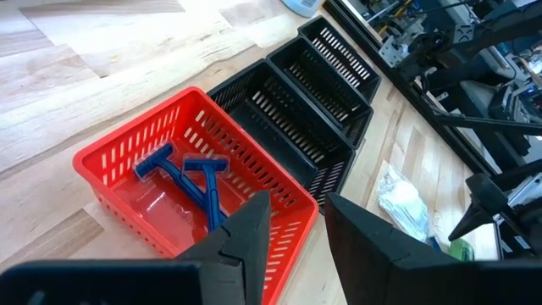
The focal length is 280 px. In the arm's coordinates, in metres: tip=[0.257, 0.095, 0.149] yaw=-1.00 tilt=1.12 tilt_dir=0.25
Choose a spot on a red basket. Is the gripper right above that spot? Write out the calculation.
Red basket: pixel (159, 202)
Spot straight below the gripper: (182, 282)
Error right in the image ≈ -0.032 m
Error up in the image ≈ 0.055 m
Image right, in the arm's axes = (cos(yaw), sin(yaw)) = (cos(-1.00), sin(-1.00)) = (0.540, -0.841)
Image up, in the arm's axes = (-sin(yaw), cos(yaw)) = (0.841, 0.540)
Move = error right · image right + error up · image up = -0.032 · (0.540, -0.841) + 0.055 · (0.841, 0.540) = (0.029, 0.057) m
Goal = tip + move = (0.257, 0.095) + (0.029, 0.057) = (0.286, 0.152) m
Length of the move = √(0.029² + 0.057²) = 0.064 m
Lined up (within 0.02 m)? 0.064 ≥ 0.02, so no
